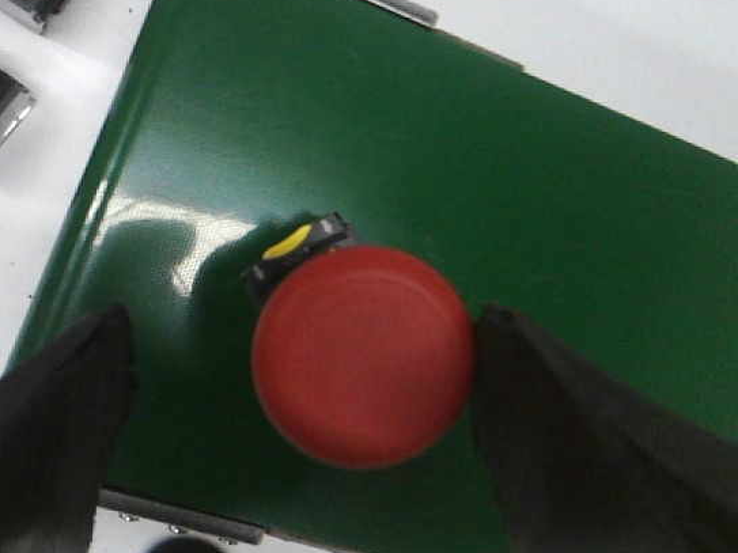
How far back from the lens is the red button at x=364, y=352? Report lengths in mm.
114mm
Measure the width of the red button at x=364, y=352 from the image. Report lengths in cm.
3.9cm
